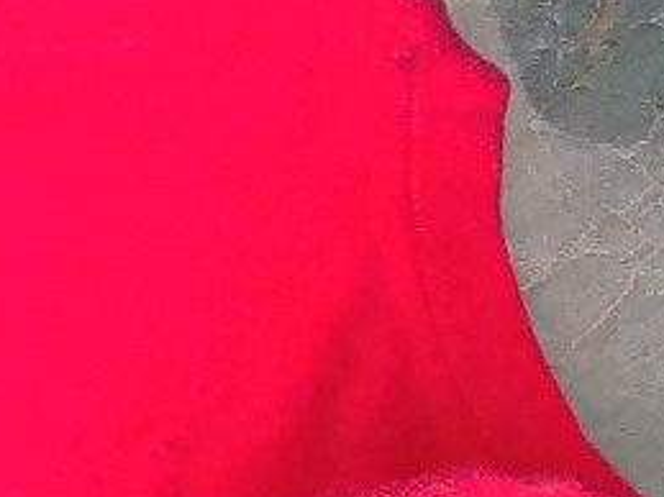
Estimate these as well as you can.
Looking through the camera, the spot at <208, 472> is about 23.7 centimeters away.
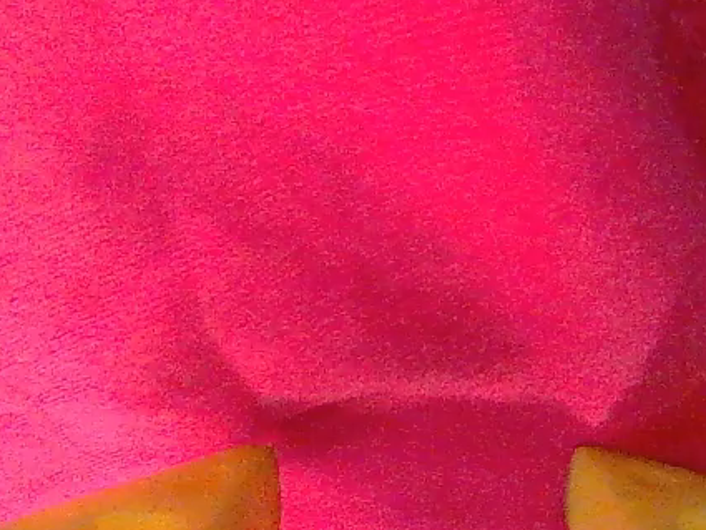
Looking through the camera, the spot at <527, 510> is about 9.1 centimeters away.
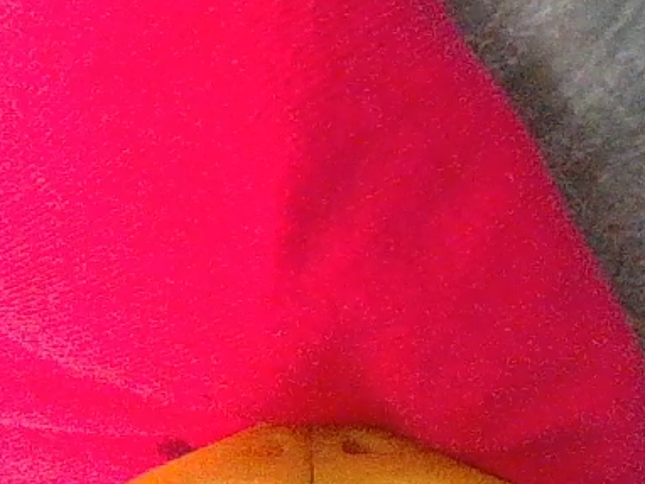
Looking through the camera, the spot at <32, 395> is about 9.2 centimeters away.
